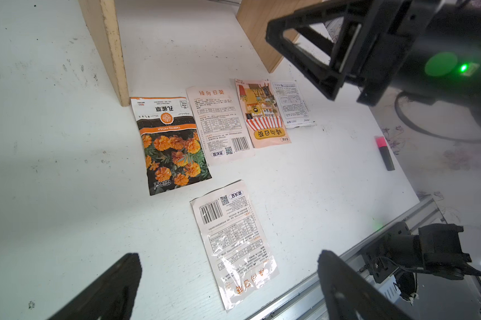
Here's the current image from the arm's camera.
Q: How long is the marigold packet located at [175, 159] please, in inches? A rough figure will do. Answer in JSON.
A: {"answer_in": 7}
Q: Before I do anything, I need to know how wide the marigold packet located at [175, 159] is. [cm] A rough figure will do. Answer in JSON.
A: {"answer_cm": 10}
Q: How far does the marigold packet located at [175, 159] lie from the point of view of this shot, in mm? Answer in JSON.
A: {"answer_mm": 341}
